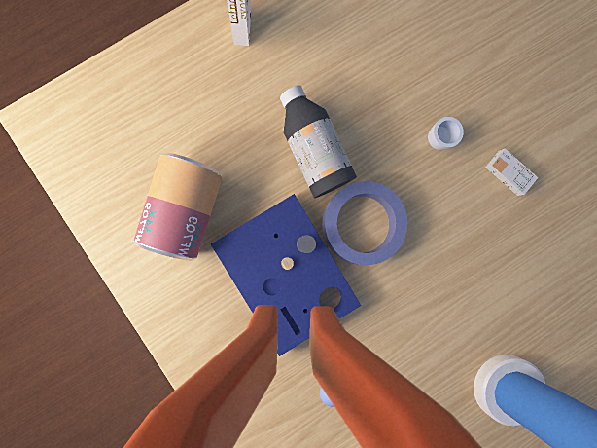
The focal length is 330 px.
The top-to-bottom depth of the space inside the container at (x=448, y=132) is 0.7 inches.
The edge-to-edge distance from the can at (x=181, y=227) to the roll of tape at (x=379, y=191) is 5.3 inches.
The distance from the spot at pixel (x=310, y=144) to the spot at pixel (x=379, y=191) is 4.3 inches.
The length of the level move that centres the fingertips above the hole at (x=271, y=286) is 0.7 inches.
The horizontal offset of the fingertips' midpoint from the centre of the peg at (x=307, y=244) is 2.0 inches.
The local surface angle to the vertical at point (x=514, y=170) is 90 deg.
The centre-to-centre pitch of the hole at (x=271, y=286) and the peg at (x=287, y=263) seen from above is 1.4 inches.
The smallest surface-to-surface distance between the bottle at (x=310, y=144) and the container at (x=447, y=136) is 4.7 inches.
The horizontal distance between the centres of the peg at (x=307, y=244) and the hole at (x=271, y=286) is 2.7 inches.
